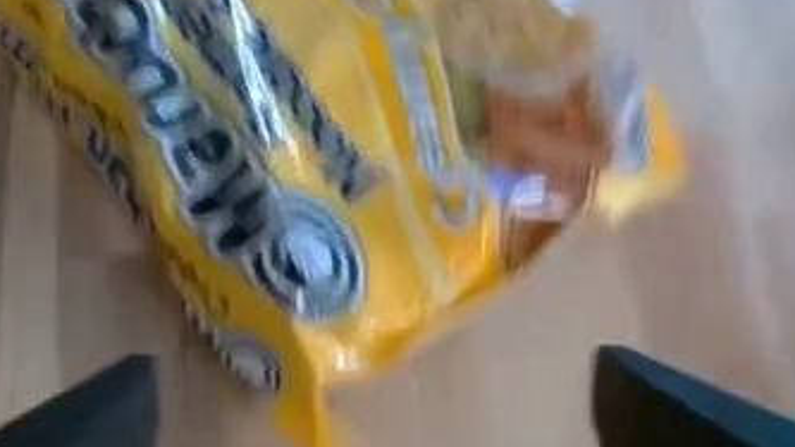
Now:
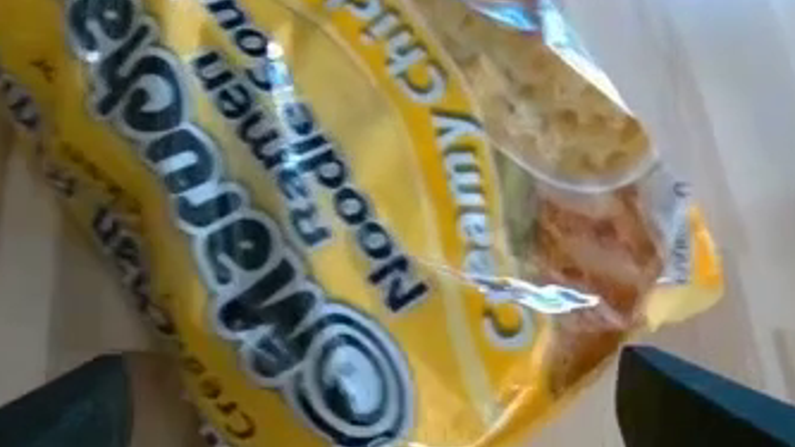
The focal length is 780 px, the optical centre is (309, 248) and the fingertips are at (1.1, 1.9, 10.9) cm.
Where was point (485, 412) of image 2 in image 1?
[436, 284]
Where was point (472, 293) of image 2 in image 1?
[422, 183]
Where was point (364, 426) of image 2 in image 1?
[320, 298]
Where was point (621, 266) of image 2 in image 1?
[570, 153]
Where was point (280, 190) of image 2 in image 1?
[238, 99]
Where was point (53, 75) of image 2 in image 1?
[40, 16]
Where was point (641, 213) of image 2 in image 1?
[589, 105]
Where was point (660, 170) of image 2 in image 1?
[611, 64]
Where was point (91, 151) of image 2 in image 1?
[77, 81]
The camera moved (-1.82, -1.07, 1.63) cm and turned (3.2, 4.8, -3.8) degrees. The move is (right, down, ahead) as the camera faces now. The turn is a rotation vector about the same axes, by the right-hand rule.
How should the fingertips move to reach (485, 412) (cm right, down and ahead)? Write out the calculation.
Match in image 1: (436, 284)
Lens distortion: small
Corrected for the turn = (436, 284) rotated by (-3.2, -4.8, 3.8) degrees = (366, 333)
Shift in x = 366 - 485 = -119 px
Pixels from centre = 366 - 309 = 57 px
Depth = (focal length · move right - pixels from centre · move ahead) / shift = (780 · (-1.82) - 57 · 1.63) / (-119) = (-1419.6 - 92.91) / (-119) = -1512.51 / (-119) = 12.7 cm
Right of the camera = (x - centre x) · depth / focal length = (485 - 309) · 12.7 / 780 = 2.9 cm
Down from the camera = (y - centre y) · depth / focal length = (412 - 248) · 12.7 / 780 = 2.7 cm
Offset = (right, down, depth) - fingertips = (2.9, 2.7, 12.7) - (1.1, 1.9, 10.9) = (1.8, 0.8, 1.8) cm
Between the fingers? maybe
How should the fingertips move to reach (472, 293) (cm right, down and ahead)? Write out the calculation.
Match in image 1: (422, 183)
Lens distortion: small
Corrected for the turn = (422, 183) rotated by (-3.2, -4.8, 3.8) degrees = (358, 232)
Shift in x = 358 - 472 = -114 px
Pixels from centre = 358 - 309 = 49 px
Depth = (focal length · move right - pixels from centre · move ahead) / shift = (780 · (-1.82) - 49 · 1.63) / (-114) = (-1419.6 - 79.87) / (-114) = -1499.47 / (-114) = 13.2 cm
Right of the camera = (x - centre x) · depth / focal length = (472 - 309) · 13.2 / 780 = 2.8 cm
Down from the camera = (y - centre y) · depth / focal length = (293 - 248) · 13.2 / 780 = 0.8 cm
Offset = (right, down, depth) - fingertips = (2.8, 0.8, 13.2) - (1.1, 1.9, 10.9) = (1.7, -1.1, 2.3) cm
Between the fingers? no
